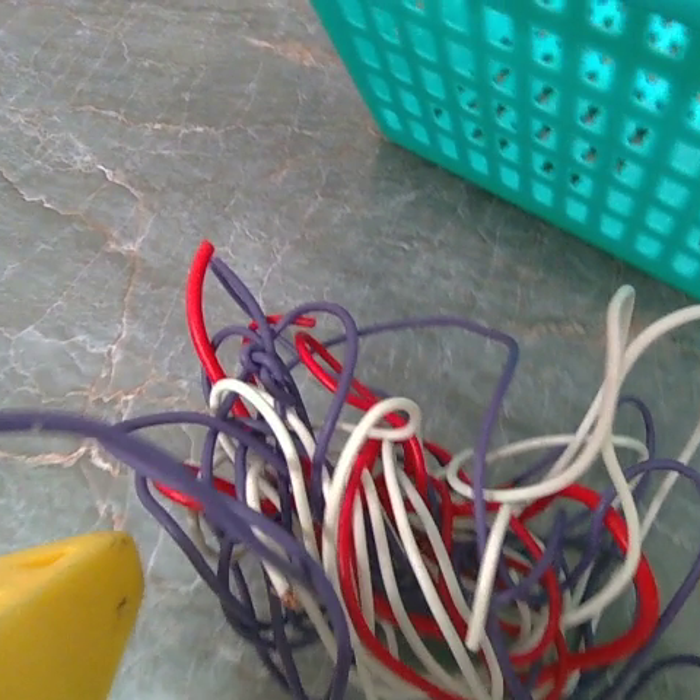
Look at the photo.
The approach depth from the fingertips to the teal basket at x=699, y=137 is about 3.9 centimeters.
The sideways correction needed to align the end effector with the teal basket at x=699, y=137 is 4.9 centimeters to the right.
